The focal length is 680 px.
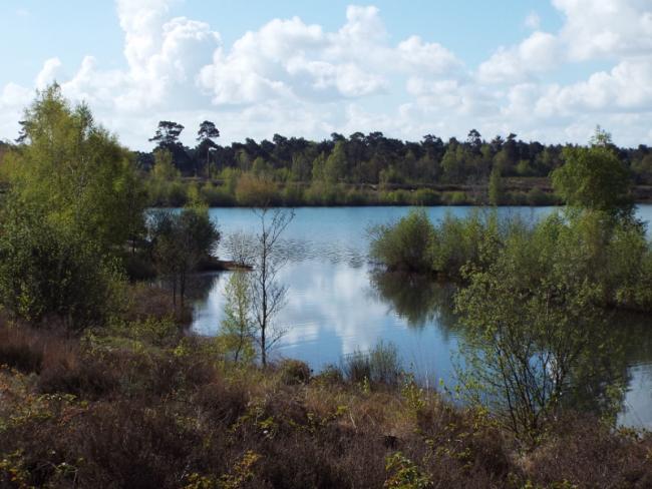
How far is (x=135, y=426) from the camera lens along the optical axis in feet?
21.3

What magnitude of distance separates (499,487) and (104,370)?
5.78m

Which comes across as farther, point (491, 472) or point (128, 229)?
point (128, 229)

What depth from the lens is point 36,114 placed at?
36281mm

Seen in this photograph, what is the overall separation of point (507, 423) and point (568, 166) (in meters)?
32.5

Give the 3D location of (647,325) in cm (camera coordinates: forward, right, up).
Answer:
(3100, 1461, -367)

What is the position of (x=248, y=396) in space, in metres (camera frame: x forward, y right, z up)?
(9.26, -1.06, -2.06)

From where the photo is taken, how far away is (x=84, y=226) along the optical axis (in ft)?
77.0

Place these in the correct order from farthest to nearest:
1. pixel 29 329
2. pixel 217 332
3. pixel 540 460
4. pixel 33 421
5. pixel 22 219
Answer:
pixel 217 332, pixel 22 219, pixel 29 329, pixel 540 460, pixel 33 421

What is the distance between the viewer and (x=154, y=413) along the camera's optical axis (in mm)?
6941

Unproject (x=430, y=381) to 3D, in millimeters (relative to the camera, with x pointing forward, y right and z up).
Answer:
(18766, 2884, -3768)

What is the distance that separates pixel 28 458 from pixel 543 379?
370 inches

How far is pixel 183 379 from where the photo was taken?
9617mm

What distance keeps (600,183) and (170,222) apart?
93.9 feet

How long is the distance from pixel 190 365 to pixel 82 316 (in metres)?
5.91

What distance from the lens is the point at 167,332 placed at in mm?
19938

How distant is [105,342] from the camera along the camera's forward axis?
51.5 feet

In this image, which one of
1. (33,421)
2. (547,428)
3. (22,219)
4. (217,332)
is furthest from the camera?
(217,332)

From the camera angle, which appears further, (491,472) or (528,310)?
(528,310)

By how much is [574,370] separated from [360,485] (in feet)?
27.6

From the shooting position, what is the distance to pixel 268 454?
6.60 m

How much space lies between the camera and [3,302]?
49.4 ft

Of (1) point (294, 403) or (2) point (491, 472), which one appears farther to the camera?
(1) point (294, 403)
